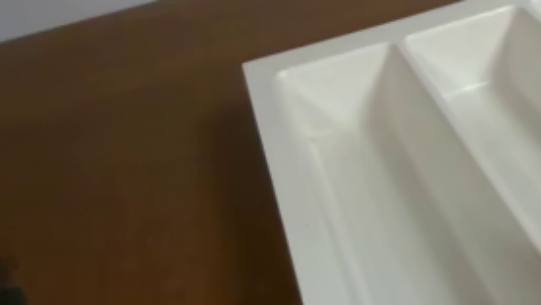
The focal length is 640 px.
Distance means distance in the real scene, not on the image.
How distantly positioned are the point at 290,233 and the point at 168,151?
16.5 centimetres

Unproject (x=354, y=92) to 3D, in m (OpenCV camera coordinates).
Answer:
(0.051, -0.036, 0.379)

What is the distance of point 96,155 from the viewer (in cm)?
43.3

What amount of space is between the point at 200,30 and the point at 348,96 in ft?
0.672

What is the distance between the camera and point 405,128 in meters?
0.361

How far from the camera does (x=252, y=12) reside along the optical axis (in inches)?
21.28

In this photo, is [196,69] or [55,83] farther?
[55,83]

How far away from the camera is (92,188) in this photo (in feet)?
1.336

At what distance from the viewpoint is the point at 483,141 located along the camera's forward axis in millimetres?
352

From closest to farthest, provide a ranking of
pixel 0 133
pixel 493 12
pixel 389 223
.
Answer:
pixel 389 223 < pixel 493 12 < pixel 0 133

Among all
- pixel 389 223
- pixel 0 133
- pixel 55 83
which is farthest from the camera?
pixel 55 83

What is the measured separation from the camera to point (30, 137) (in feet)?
1.539

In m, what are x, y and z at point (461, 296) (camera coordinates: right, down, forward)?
(0.086, 0.064, 0.282)

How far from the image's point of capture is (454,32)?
0.368 m

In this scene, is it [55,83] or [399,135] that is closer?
[399,135]

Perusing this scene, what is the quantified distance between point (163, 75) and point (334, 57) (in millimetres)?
175

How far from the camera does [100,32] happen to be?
58.1 centimetres

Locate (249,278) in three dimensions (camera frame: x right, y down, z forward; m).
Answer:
(-0.009, 0.061, 0.321)

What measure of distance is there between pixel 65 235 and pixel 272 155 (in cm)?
14.1

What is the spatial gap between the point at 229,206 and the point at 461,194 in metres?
0.131

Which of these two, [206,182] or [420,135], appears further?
[206,182]

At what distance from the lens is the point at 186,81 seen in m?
0.479

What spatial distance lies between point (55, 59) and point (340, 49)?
0.960 ft
